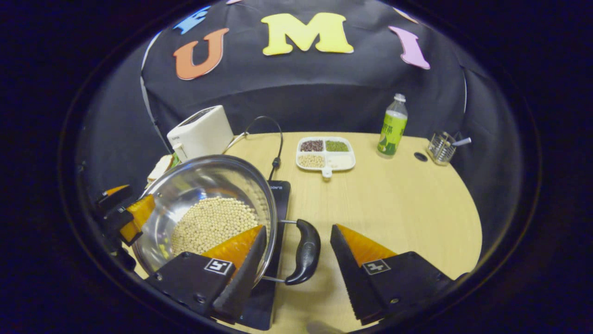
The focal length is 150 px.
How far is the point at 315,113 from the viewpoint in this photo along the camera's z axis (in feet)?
1.846

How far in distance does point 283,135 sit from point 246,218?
383 mm

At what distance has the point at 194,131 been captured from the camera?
29.3 cm

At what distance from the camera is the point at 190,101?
472 millimetres

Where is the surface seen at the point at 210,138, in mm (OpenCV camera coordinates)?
(-249, -103, 363)

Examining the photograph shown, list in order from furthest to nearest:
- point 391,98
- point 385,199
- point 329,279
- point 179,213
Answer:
point 391,98 > point 385,199 > point 179,213 > point 329,279

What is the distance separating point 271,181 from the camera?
0.945 ft

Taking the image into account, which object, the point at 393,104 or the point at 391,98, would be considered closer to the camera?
the point at 393,104

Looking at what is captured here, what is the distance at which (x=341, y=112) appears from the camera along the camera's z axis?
0.553 meters

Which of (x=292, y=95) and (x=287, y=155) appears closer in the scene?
(x=287, y=155)

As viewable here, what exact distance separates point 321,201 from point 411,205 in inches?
8.50

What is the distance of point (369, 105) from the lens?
518 millimetres

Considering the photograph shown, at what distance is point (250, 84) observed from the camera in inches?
18.32

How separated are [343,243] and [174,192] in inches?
11.53

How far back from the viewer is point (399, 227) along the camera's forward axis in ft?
0.735

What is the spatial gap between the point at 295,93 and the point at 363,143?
0.330 metres

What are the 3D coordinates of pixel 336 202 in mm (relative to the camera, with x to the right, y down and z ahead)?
(80, 74, 294)
